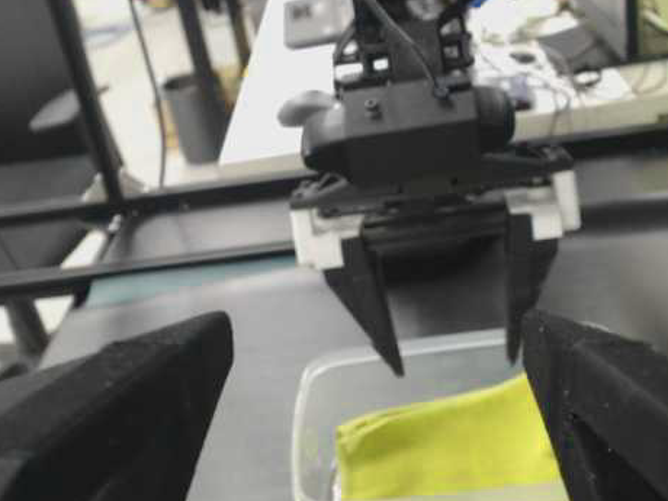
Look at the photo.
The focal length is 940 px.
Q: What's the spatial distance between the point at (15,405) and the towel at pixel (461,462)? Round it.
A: 41 centimetres
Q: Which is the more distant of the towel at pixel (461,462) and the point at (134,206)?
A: the point at (134,206)
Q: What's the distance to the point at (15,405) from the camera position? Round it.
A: 10 centimetres
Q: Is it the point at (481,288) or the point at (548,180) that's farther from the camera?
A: the point at (481,288)
